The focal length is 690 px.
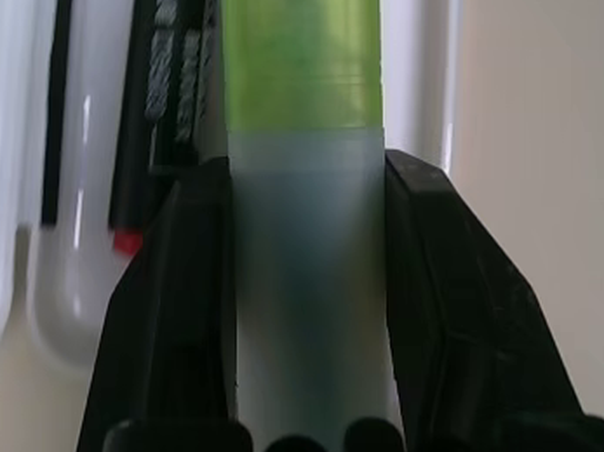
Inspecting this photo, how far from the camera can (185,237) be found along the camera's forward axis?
9.1 centimetres

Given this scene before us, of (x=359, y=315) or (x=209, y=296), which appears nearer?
(x=209, y=296)

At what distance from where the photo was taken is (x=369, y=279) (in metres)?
0.107

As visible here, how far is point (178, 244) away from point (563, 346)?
0.098 metres

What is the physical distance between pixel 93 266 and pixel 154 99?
0.131 feet

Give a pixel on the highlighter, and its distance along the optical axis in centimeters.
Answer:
(298, 136), 10.2 centimeters

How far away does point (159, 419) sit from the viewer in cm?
6.5

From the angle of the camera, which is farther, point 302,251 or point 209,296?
point 302,251

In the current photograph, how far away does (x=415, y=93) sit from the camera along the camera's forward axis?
146 mm

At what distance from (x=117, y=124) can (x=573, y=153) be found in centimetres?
9.9

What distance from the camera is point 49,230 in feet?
0.485

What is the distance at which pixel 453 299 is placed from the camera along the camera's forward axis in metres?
0.083

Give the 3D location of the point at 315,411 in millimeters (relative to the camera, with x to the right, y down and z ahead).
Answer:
(2, 28, 108)

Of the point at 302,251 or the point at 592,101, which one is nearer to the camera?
the point at 302,251

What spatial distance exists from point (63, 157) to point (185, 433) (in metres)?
0.099

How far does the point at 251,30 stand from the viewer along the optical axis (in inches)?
3.95

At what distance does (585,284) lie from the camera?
15.1cm

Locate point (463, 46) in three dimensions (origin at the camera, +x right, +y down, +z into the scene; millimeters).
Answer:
(35, -39, 148)
